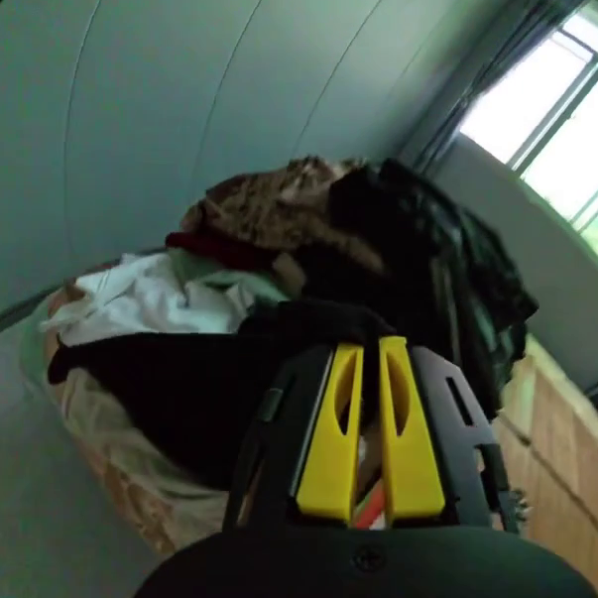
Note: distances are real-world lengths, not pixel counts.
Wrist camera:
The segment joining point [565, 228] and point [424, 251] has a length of 236 centimeters.
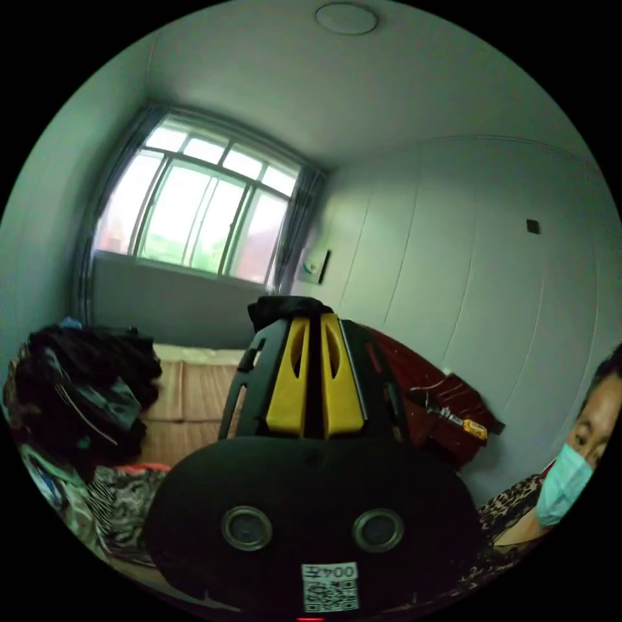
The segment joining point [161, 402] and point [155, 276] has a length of 177 centimeters.
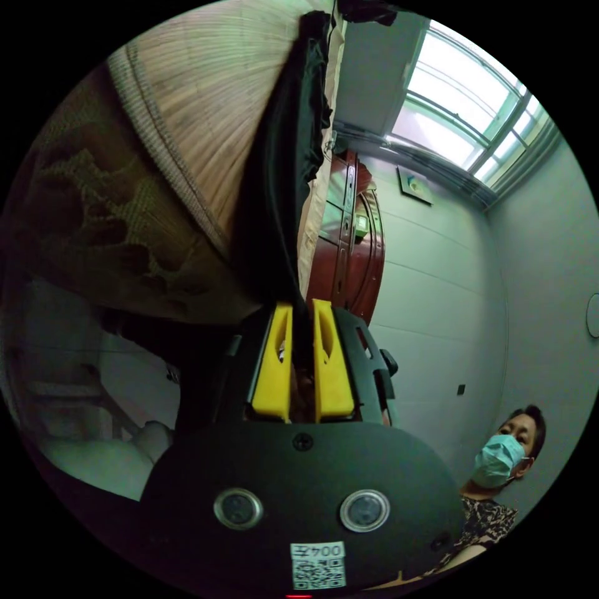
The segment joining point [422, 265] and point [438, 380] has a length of 121 centimeters.
